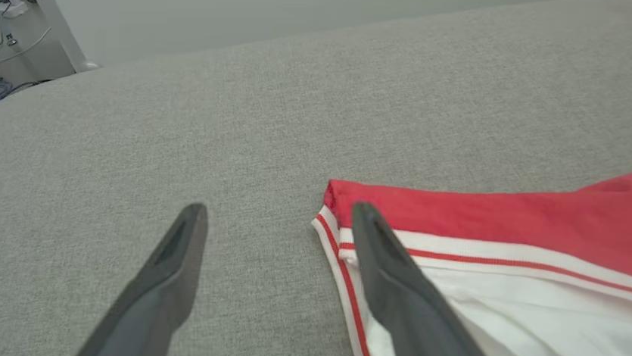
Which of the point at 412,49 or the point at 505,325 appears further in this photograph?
the point at 412,49

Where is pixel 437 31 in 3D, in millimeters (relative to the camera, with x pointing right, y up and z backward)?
(118, 145, -388)

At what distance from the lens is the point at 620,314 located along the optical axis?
0.171 meters

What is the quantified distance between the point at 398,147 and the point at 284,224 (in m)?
0.098

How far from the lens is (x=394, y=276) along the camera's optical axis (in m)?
0.087

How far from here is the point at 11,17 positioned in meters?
1.408

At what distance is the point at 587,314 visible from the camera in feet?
0.553

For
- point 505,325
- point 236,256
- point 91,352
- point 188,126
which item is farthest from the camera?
point 188,126

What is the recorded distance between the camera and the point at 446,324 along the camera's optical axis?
0.244 ft

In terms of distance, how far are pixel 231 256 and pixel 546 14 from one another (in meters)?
0.399

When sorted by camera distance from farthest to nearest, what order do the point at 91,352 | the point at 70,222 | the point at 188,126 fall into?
the point at 188,126
the point at 70,222
the point at 91,352

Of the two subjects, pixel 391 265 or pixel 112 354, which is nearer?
pixel 112 354

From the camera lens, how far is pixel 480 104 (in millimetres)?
293

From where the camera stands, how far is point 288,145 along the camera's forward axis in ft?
0.887

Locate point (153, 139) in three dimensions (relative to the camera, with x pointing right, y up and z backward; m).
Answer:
(-0.131, 0.032, -0.284)

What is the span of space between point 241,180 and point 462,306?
0.150 metres

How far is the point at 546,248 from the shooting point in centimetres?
19.4

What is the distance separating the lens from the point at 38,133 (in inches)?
12.11

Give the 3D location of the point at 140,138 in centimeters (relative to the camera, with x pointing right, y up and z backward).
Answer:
(-14.3, 3.3, -28.7)

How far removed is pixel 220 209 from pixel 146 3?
0.489m

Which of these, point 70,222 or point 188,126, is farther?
point 188,126

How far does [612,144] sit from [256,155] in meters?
0.235

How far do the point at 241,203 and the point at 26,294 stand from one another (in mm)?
146
